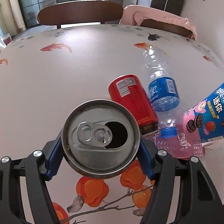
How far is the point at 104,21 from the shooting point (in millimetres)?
480

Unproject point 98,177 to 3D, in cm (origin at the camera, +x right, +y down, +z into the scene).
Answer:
(-0.9, 4.9, 7.9)

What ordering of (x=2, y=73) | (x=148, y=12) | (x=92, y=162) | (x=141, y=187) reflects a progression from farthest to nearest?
(x=148, y=12) → (x=2, y=73) → (x=141, y=187) → (x=92, y=162)

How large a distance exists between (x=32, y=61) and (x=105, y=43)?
23.8cm

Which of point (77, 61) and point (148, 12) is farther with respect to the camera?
point (148, 12)

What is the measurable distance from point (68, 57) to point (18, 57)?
0.198 meters

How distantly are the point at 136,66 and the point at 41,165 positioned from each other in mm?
302

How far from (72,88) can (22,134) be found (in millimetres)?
146

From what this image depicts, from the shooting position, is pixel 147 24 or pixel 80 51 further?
pixel 147 24

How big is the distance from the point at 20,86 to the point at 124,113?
28.3 centimetres

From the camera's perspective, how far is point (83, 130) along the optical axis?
82 millimetres

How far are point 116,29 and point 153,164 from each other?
19.12 inches

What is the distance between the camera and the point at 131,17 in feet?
1.484

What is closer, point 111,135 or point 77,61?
point 111,135

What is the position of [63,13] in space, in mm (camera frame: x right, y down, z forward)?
(-232, -489, 403)

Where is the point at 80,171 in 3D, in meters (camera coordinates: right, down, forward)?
(-0.022, 0.045, 0.078)

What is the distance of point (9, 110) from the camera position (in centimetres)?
19.8

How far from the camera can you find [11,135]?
0.176m

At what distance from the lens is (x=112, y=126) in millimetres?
89

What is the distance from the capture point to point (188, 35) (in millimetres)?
515

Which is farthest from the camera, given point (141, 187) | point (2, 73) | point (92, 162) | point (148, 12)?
point (148, 12)

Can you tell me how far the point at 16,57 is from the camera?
27.8 cm

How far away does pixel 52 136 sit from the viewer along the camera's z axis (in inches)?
7.54
